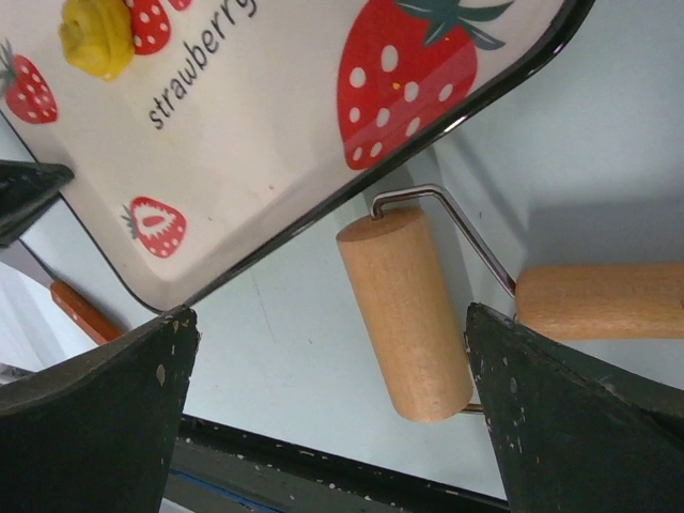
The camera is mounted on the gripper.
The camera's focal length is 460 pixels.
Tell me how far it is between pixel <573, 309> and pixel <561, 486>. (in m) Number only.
0.095

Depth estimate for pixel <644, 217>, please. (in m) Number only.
0.165

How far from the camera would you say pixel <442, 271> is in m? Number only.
0.217

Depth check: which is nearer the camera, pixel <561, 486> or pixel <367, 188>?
pixel <561, 486>

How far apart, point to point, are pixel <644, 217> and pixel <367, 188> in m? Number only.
0.111

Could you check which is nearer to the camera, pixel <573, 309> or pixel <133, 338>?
pixel <133, 338>

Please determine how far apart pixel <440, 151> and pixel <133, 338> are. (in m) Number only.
0.141

